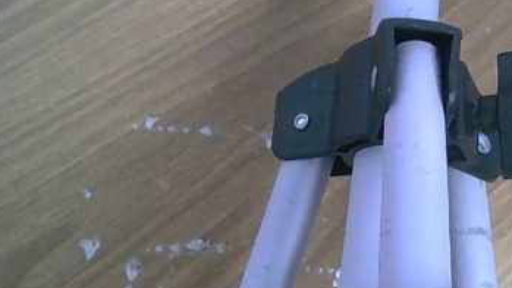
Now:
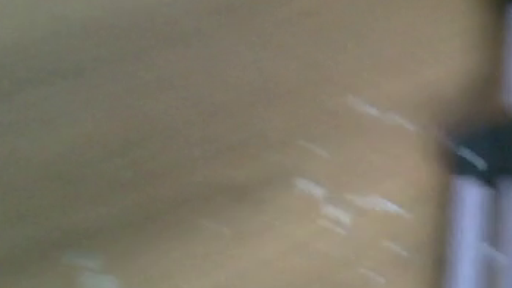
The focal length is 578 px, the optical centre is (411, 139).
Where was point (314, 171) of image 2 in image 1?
[95, 211]
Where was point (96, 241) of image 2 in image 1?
out of view
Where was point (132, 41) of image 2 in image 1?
out of view
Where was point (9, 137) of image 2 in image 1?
out of view
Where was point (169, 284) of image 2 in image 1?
out of view
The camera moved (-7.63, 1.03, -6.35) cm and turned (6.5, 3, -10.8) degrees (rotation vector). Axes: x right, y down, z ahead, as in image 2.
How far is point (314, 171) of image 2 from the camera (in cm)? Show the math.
Match in image 1: (95, 211)
Lens distortion: small
With the camera's turn undone = (95, 211) rotated by (-6.5, -3, 10.8) degrees = (35, 215)
Parallax in x = 35 - 314 = -279 px
Pixels from centre = 35 - 411 = -376 px
Depth = (focal length * move right - pixels from centre * move ahead) / parallax = (578 * (-7.63) - (-376) * (-6.35)) / (-279) = (-4410.14 - 2387.6) / (-279) = -6797.74 / (-279) = 24.4 cm
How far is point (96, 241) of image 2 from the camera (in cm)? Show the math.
Match in image 1: out of view, so can't triangulate
Depth: about 20.8 cm
